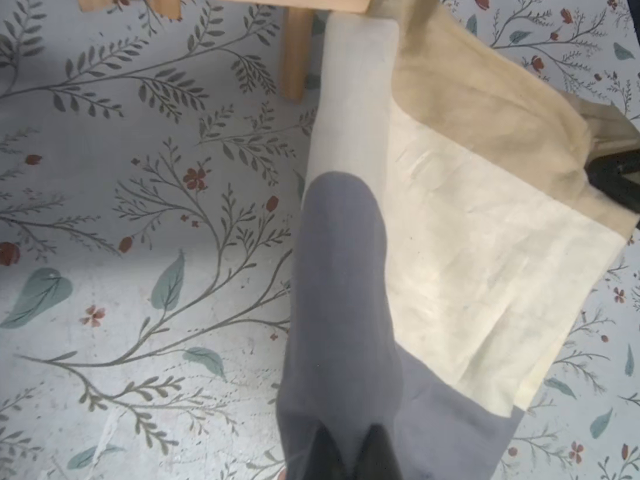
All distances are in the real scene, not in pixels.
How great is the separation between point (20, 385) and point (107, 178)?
0.103m

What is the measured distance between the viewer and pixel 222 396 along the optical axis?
0.226 metres

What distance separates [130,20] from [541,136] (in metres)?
0.242

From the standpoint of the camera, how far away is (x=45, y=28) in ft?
0.733

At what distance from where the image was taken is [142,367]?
0.216 m

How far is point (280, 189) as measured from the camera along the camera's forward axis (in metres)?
0.252

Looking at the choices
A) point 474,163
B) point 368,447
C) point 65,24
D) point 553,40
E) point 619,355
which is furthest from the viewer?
point 553,40

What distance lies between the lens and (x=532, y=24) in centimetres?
34.6

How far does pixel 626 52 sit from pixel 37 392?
1.821 ft

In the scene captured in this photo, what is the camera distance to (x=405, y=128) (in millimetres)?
177

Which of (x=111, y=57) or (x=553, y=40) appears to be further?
(x=553, y=40)

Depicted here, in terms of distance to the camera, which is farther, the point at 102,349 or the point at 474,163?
the point at 102,349

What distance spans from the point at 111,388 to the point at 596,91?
1.492 feet

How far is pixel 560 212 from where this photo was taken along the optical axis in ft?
0.636

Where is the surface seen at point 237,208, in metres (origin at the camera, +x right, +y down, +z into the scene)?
(-0.050, -0.019, 0.243)

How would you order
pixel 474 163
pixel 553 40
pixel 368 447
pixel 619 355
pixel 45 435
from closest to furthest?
pixel 368 447 < pixel 474 163 < pixel 45 435 < pixel 619 355 < pixel 553 40

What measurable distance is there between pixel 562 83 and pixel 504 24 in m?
0.076

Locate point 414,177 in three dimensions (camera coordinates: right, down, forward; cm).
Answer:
(4.5, -2.8, 17.9)

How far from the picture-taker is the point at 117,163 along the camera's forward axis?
226 millimetres

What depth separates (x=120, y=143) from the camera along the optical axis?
0.746ft

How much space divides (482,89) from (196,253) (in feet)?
0.569

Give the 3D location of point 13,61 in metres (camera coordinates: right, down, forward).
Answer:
(-0.164, -0.090, 0.217)

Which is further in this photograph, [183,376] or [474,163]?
[183,376]
